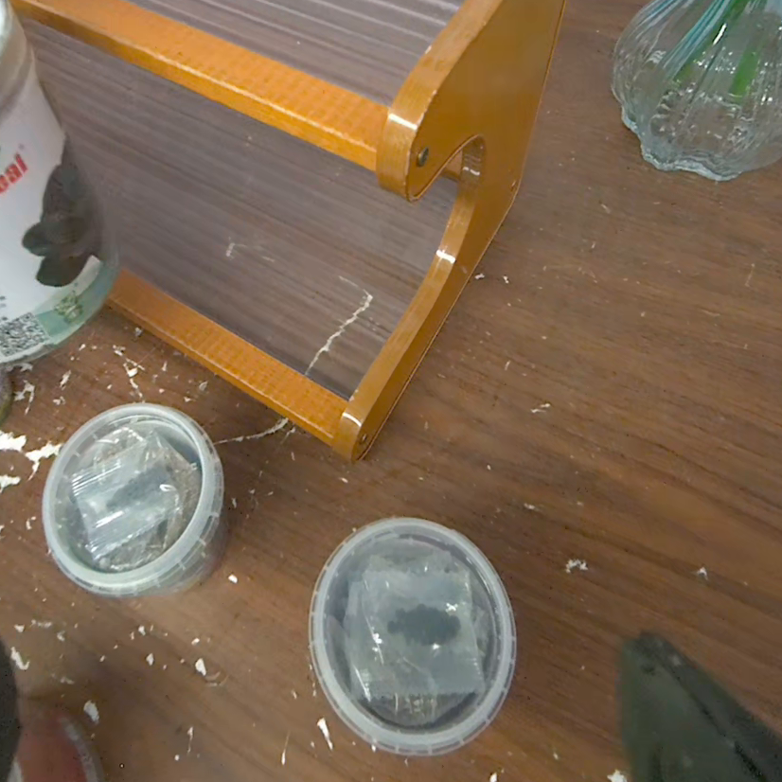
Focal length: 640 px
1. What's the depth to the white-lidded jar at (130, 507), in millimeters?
248
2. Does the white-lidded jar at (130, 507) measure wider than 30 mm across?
Yes
